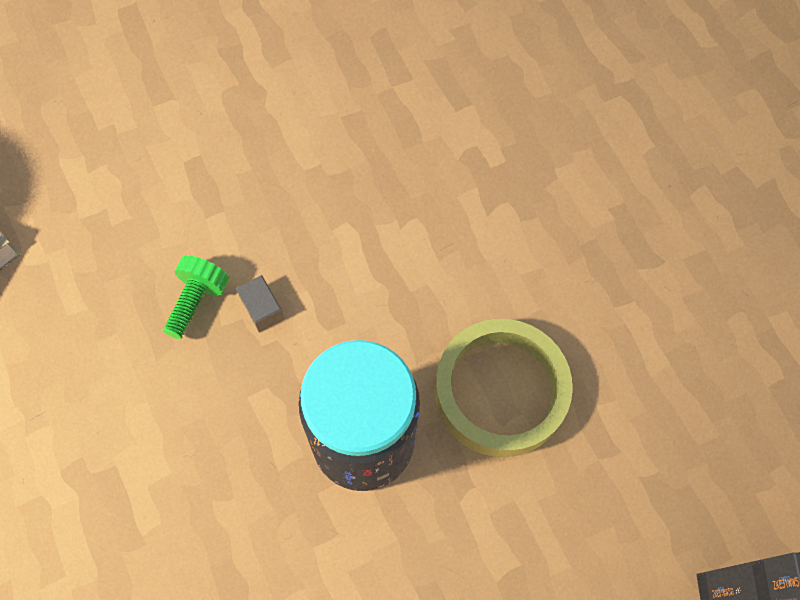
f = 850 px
What is the direct line distance between the jar @ 360,414 and the point at 315,362 (cm)? Round it. Don't use digits.
four centimetres
What is the direct line distance between the block @ 260,303 and the bolt @ 193,291 (cm)? Round it. Don't use digits.
five centimetres
What is the direct line distance between the point at 355,329 and the point at 387,358 (cm)? Round it. Don't use digits.
fourteen centimetres
What is the direct line distance between the point at 415,460 and the point at 322,312 (cm)? Round it. Don't use digits.
thirteen centimetres
What is the direct line distance between the point at 632,459 and the point at 388,565 (cm)? Round it. Don't use digits.
nineteen centimetres
camera to the jar @ 360,414 longer than camera to the bolt @ 193,291?
no
